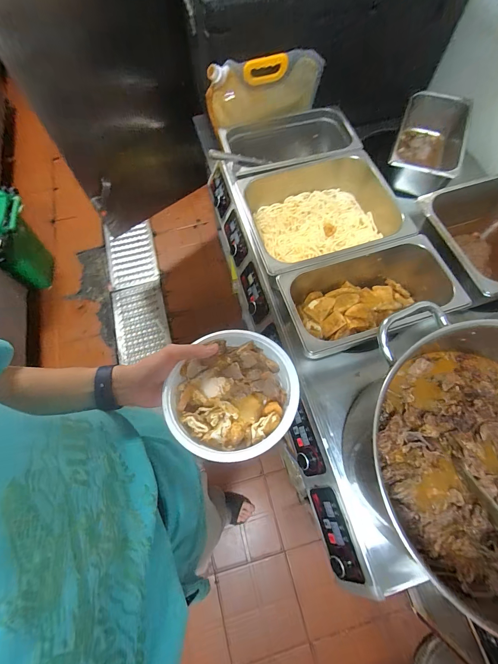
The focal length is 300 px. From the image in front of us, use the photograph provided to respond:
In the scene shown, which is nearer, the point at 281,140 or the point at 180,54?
the point at 281,140

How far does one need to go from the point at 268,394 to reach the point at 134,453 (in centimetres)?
18.5

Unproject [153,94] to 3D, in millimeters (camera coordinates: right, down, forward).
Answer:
(-437, -1084, 1372)

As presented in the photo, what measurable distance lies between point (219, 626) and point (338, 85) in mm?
1883

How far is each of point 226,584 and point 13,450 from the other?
1.330 meters

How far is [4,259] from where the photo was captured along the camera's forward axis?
143.6cm

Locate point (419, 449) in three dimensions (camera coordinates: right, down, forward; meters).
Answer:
(0.264, 0.182, 0.464)

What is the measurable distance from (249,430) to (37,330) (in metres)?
1.763

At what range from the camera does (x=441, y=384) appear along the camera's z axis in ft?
1.654

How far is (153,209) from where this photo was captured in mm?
1626

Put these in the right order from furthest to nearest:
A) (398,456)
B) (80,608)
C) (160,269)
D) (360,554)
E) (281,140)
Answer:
(160,269)
(281,140)
(360,554)
(398,456)
(80,608)

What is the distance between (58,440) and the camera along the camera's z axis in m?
0.262

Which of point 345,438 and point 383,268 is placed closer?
point 345,438

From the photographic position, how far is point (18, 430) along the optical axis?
231mm

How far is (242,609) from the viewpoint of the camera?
1.150m

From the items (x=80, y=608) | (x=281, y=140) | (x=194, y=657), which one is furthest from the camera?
(x=194, y=657)

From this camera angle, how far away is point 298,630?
3.711ft

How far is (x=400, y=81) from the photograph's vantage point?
0.887 m

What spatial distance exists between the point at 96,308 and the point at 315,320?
5.027 feet

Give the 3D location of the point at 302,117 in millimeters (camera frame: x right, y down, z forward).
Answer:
(136, -549, 768)

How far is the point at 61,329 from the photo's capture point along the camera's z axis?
1672mm

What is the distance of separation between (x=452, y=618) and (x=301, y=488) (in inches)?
21.84

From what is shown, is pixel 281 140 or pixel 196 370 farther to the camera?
pixel 281 140
